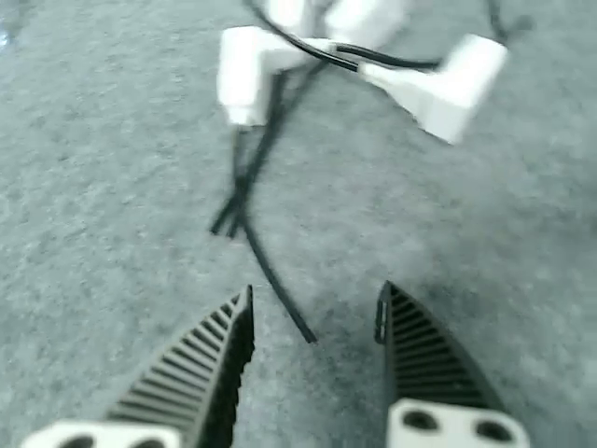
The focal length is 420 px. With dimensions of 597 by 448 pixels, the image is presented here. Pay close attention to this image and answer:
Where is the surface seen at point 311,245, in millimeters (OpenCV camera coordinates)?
(7, 10, 204)

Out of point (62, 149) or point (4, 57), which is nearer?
point (62, 149)

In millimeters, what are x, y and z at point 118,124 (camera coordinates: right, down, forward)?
(-112, -63, 267)

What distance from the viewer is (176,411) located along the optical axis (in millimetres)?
81

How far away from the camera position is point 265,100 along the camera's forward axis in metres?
0.242

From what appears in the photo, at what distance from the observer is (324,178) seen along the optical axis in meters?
0.221

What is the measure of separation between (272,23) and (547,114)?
0.162 metres

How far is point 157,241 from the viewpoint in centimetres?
21.9

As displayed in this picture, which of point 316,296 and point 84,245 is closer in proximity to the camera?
point 316,296

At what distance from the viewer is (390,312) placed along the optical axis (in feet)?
0.368

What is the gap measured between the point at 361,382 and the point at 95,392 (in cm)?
11.5

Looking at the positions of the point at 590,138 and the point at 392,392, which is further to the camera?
the point at 590,138

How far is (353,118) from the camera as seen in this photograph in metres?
0.238

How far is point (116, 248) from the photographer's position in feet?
0.724

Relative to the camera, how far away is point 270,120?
243mm

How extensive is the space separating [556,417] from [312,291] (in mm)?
104

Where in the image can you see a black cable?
[281, 290]

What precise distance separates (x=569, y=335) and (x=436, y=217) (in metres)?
0.071
